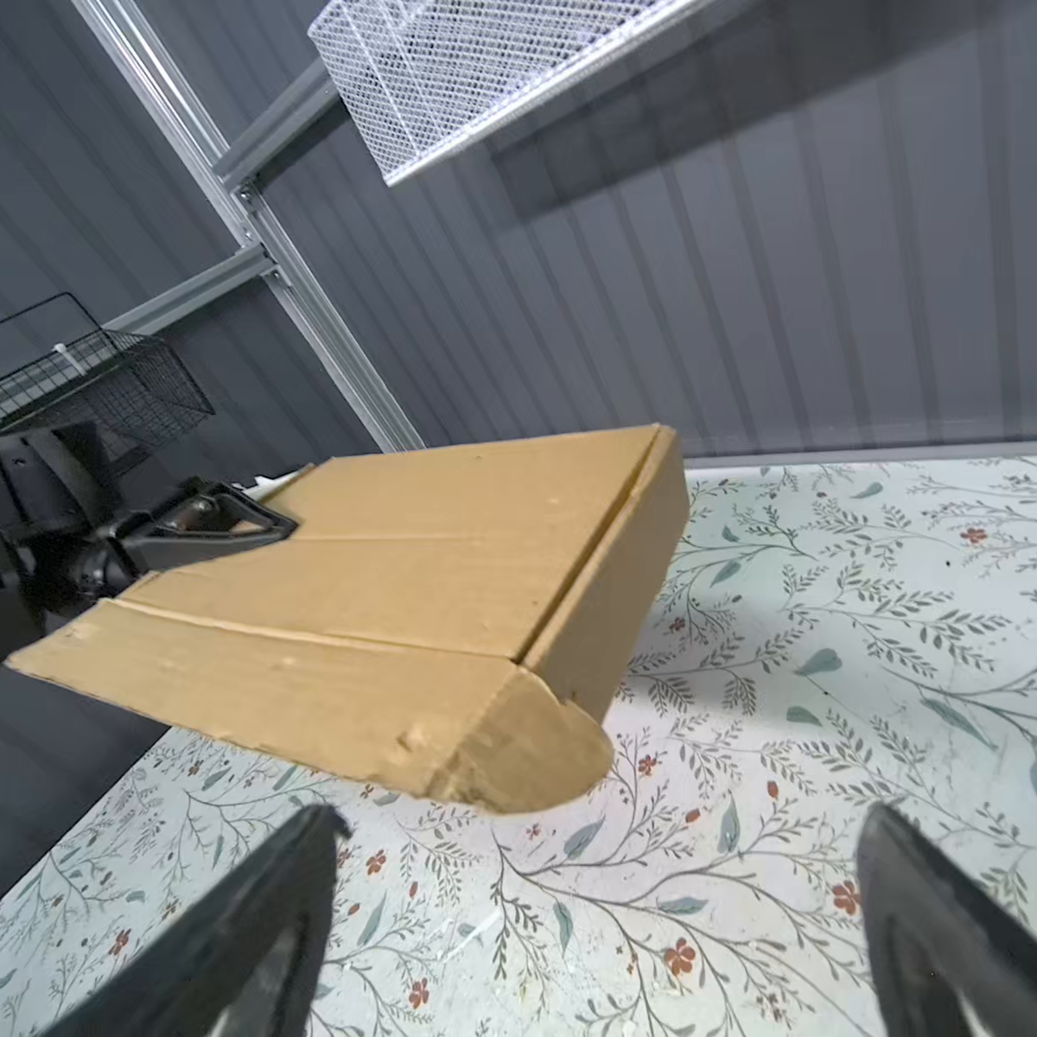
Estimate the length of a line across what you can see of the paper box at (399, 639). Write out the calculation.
True size ≈ 28.0 cm
Edge pixels: (34, 677), (649, 613)
Size in pixels = √((649 − 34)² + (677 − 613)²) = 618 px
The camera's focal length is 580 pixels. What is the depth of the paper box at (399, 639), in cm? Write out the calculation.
Depth = focal length × true size / size in pixels = 580 × 28.0 / 618 = 26.3 cm
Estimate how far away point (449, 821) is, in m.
0.430
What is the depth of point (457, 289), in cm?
71.4
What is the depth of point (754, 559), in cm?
49.1
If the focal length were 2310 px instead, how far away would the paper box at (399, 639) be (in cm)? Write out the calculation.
Depth = focal length × true size / size in pixels = 2310 × 28.0 / 618 = 104.7 cm
